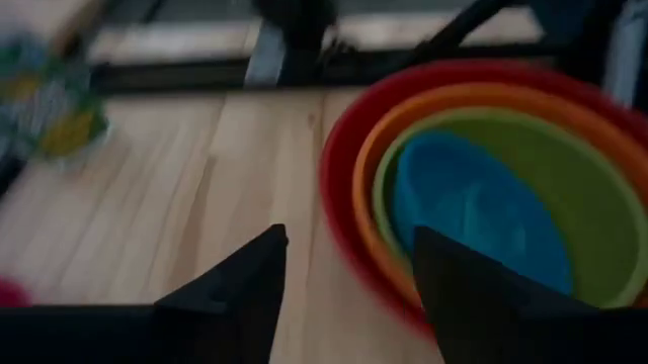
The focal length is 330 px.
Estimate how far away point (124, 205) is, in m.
0.377
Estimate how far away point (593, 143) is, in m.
0.257
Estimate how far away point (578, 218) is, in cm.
25.4
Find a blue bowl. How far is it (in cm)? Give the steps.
Position in the image: (462, 196)
Opposite edges: (395, 183), (553, 225)
Size in the image = √((553 - 395)² + (225 - 183)²) = 163 px
Real size ≈ 13.4 cm
Depth = focal length · real size / size in the image = 330 · 13.4 / 163 = 27.1 cm
